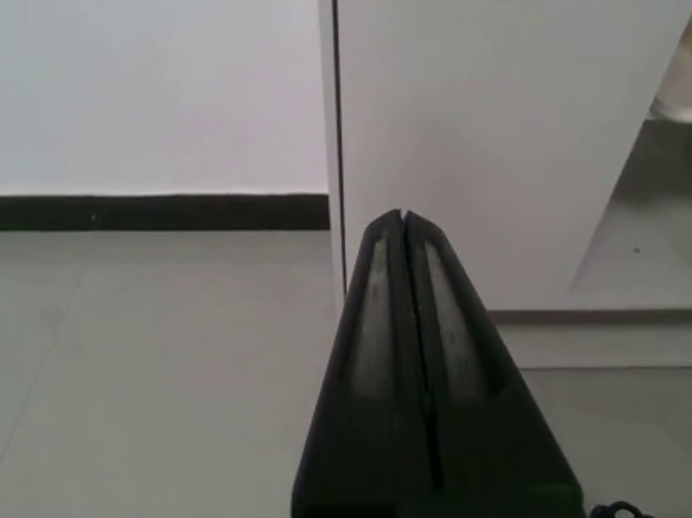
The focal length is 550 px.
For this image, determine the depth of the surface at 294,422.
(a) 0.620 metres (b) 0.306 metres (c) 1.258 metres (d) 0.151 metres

a

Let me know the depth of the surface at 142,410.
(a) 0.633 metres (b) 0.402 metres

a

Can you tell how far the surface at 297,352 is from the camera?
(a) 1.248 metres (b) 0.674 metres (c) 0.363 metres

b

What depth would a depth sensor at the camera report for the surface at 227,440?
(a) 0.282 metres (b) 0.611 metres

b

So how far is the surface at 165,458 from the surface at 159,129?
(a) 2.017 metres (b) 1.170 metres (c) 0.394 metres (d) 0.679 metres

c

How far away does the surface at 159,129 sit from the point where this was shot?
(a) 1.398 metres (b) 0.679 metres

b

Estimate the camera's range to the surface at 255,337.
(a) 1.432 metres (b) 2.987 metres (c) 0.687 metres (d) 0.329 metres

c

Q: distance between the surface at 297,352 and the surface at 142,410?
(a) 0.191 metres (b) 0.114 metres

a

